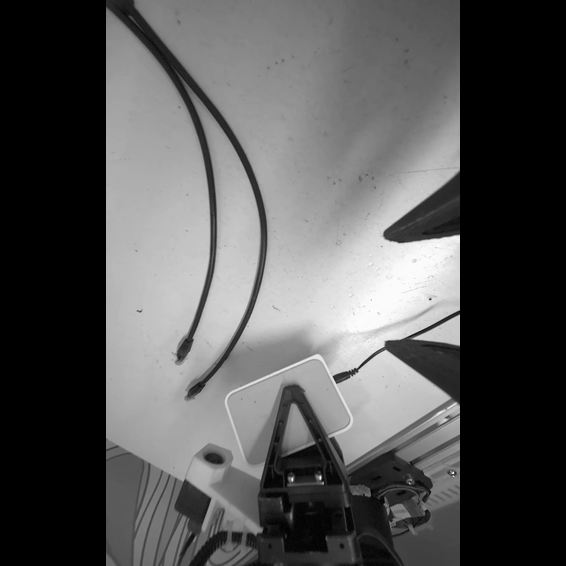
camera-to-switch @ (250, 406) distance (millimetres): 196
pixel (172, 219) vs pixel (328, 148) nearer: pixel (328, 148)
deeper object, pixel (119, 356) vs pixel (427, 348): pixel (119, 356)
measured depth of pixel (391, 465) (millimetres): 270
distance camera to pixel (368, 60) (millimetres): 145
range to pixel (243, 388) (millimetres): 202
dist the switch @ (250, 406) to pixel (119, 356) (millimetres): 238
